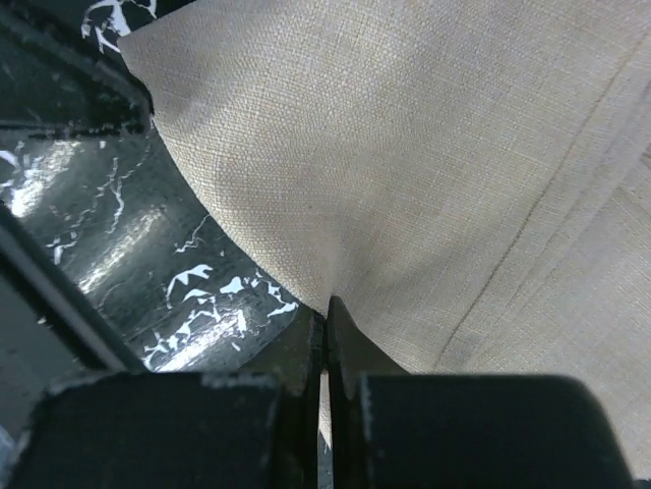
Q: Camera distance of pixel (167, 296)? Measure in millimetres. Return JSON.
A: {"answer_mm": 215}
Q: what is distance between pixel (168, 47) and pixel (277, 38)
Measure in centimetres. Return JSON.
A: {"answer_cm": 3.1}
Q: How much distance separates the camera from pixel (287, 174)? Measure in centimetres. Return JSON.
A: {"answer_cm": 12.4}
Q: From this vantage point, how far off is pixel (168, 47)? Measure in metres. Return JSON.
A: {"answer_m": 0.113}
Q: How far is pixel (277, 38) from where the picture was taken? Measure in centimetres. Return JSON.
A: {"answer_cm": 11.4}
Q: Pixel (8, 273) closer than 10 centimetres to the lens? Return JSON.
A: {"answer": false}
